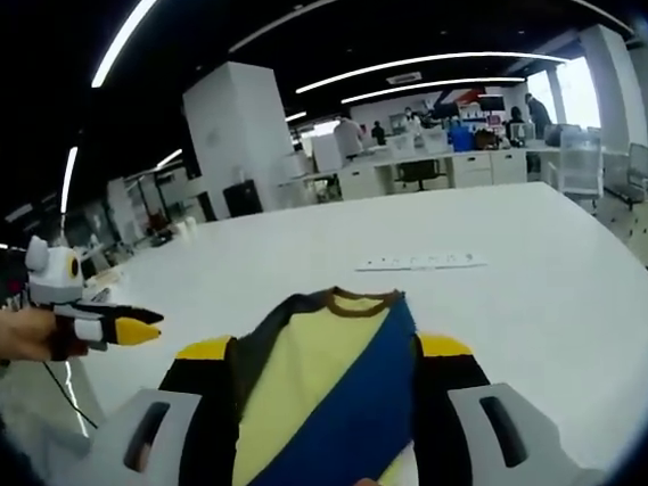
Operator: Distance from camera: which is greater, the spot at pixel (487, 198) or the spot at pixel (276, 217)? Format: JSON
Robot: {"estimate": "spot at pixel (276, 217)"}
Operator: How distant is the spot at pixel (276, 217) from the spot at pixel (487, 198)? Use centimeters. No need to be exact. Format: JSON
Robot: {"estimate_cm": 94}
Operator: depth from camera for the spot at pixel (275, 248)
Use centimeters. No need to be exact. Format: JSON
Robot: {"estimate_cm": 79}
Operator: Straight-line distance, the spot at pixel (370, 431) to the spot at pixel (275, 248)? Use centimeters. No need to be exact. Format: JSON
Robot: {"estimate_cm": 66}
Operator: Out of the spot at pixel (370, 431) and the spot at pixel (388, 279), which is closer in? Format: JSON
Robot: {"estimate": "spot at pixel (370, 431)"}
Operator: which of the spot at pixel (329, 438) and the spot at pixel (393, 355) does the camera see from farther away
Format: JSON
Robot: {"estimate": "spot at pixel (393, 355)"}
